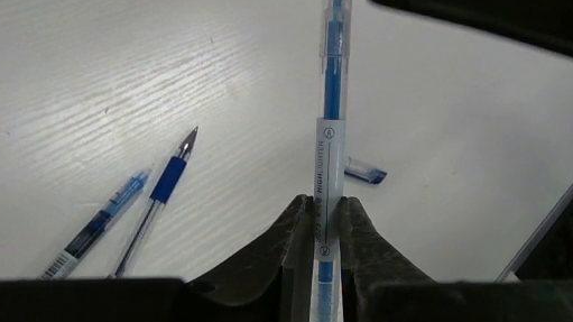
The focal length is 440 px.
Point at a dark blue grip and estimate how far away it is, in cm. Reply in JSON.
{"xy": [165, 186], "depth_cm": 26.3}
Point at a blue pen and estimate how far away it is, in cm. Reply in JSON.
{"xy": [80, 246], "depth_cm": 23.4}
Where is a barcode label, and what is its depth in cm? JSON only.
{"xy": [63, 265], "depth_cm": 22.9}
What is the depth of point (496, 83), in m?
0.44
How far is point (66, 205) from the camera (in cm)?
24.0
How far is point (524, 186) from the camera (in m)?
0.42
